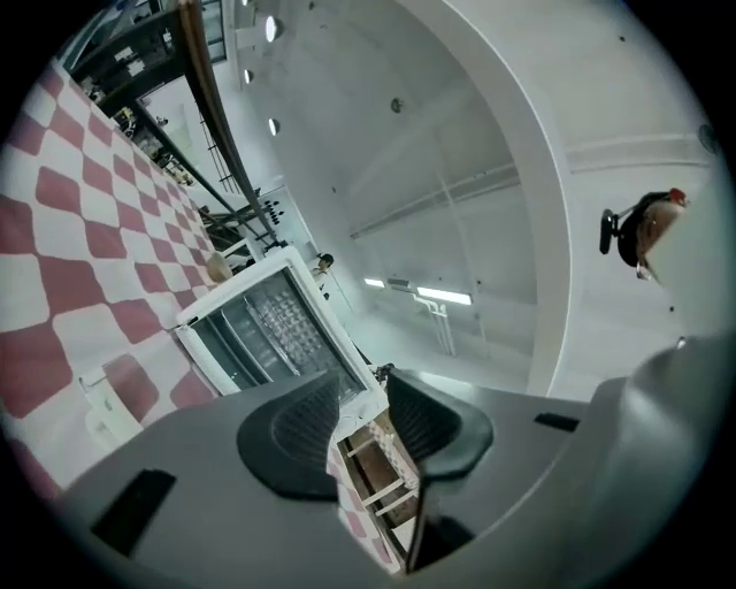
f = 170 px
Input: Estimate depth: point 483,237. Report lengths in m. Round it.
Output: 2.25 metres.
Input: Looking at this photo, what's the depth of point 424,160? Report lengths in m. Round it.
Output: 2.38 metres.
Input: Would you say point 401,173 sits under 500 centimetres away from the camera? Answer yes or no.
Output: Yes.
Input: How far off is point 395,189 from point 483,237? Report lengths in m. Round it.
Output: 2.04 metres.
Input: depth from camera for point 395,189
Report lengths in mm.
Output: 3296 millimetres.
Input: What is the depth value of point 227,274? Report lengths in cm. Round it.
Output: 52 centimetres.
